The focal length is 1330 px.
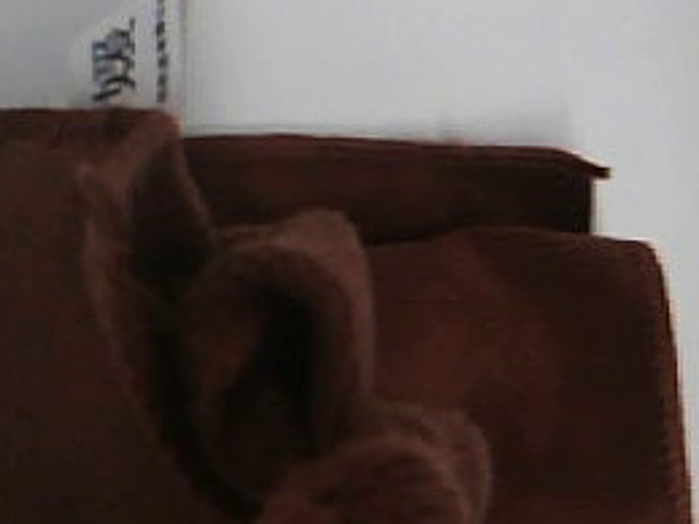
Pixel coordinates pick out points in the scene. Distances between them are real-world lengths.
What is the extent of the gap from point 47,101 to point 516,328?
108 millimetres

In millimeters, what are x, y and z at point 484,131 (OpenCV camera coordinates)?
(31, -30, 303)

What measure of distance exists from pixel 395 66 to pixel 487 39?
24 mm

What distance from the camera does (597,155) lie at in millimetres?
314

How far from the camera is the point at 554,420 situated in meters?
0.28

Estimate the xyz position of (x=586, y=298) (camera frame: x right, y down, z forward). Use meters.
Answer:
(0.052, 0.008, 0.290)

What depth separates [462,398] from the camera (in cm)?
27.7

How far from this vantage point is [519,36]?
0.31 m

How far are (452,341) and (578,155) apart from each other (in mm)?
63

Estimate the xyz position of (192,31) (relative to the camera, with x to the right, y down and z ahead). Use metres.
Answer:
(-0.033, -0.049, 0.280)

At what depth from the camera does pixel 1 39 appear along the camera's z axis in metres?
0.27

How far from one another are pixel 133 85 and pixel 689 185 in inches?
5.43

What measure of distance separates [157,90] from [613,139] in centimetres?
11.1

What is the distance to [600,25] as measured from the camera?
317 mm

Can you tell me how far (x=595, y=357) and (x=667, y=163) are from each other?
2.34 inches

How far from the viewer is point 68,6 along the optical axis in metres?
0.27

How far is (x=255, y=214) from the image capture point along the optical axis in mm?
271

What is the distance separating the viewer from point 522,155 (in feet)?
0.98
